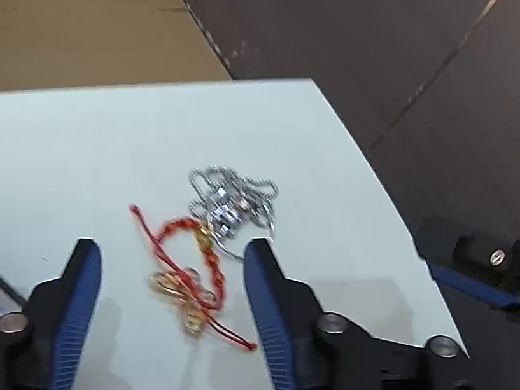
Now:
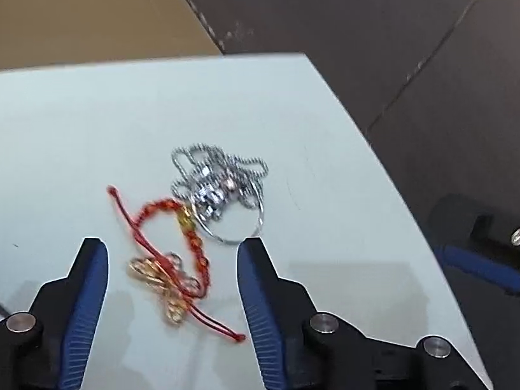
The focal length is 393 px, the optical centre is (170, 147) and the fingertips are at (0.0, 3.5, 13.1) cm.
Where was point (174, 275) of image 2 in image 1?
[193, 288]
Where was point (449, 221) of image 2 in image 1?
[432, 241]
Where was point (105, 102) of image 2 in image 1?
[126, 124]
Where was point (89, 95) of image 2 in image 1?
[110, 116]
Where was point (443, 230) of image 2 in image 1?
[428, 250]
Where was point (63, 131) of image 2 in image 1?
[86, 151]
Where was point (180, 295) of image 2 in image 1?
[198, 307]
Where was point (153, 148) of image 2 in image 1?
[169, 168]
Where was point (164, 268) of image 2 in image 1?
[184, 282]
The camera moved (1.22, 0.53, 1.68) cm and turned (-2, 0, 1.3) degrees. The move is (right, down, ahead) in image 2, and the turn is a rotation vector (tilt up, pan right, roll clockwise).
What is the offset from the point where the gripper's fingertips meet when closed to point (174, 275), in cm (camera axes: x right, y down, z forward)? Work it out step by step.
Same point in image 1: (193, 288)
Lens distortion: small
With the camera's turn undone = (193, 288) rotated by (2, 0, -1.3) degrees = (196, 272)
Shift in x = 196 - 174 = 22 px
Pixels from centre = 196 - 170 = 26 px
Depth = (focal length × move right - pixels from centre × move ahead) / shift = (393 × 1.22 - 26 × 1.68) / 22 = (479.46 - 43.68) / 22 = 435.78 / 22 = 19.8 cm
Right of the camera ≈ 0.2 cm
Down from the camera ≈ 6.7 cm
From the fingertips = (right, down, depth) - fingertips = (0.2, 6.7, 19.8) - (0.0, 3.5, 13.1) = (0.2, 3.2, 6.7) cm
Is that point where the fingertips would close? no
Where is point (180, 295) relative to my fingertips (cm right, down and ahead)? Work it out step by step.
Same point in image 1: (198, 307)
Lens distortion: too large to triangulate
Estimated depth ≈ 19.7 cm
Right of the camera ≈ 0.5 cm
Down from the camera ≈ 7.8 cm
From the fingertips = (right, down, depth) - fingertips = (0.5, 7.8, 19.7) - (0.0, 3.5, 13.1) = (0.5, 4.3, 6.6) cm
Is that point where the fingertips would close? no
